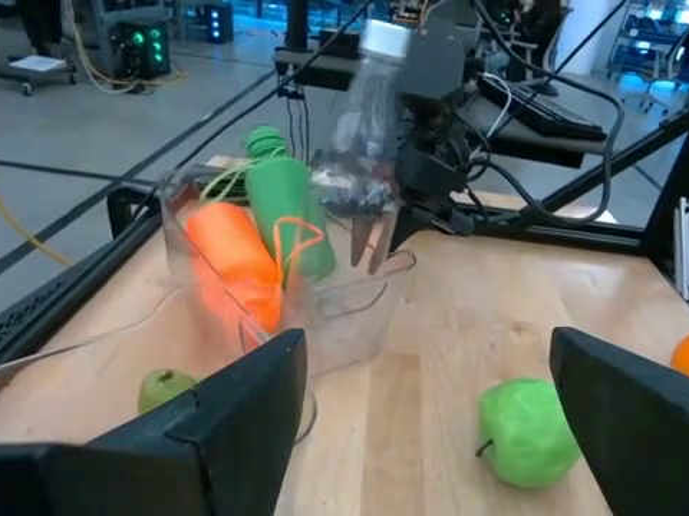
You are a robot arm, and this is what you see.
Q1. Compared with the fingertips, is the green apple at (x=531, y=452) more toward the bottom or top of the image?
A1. bottom

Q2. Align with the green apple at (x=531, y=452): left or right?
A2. right

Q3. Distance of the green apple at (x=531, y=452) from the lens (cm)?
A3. 32.4

